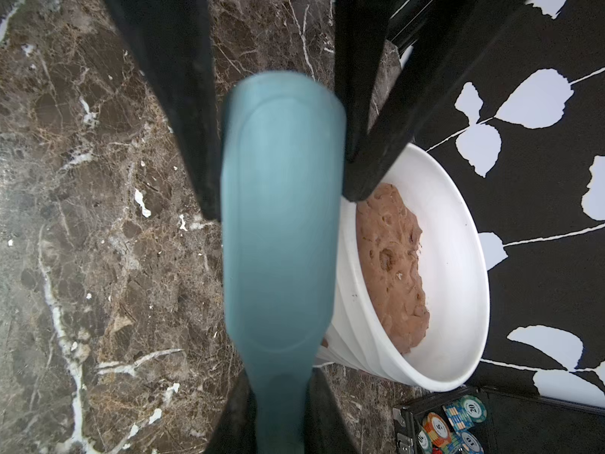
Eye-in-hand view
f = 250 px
From the viewpoint of this photo, the surface at (293, 55) is 46.3 cm away.
From the viewpoint of this photo, the surface at (551, 232) is 47.2 cm away.
From the viewpoint of this photo, the surface at (10, 390) is 17.2 cm away.
From the viewpoint of this photo, the surface at (45, 411) is 18.1 cm away.
From the viewpoint of this photo, the surface at (421, 310) is 29.2 cm away.
From the viewpoint of this photo, the surface at (123, 399) is 21.1 cm away.
